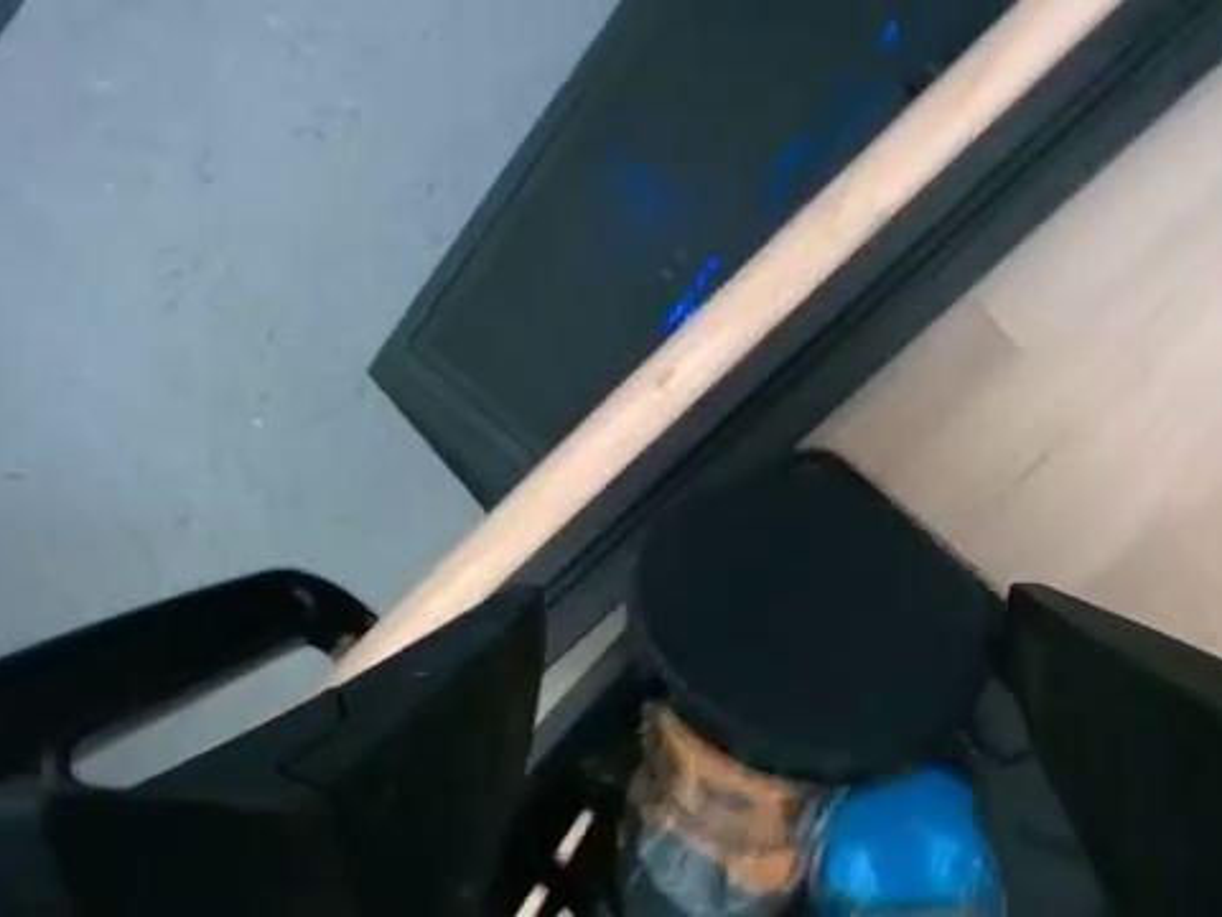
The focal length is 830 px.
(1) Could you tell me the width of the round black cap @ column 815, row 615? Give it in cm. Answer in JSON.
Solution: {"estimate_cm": 4.5}
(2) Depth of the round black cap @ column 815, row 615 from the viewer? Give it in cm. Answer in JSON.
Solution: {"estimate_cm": 10.5}
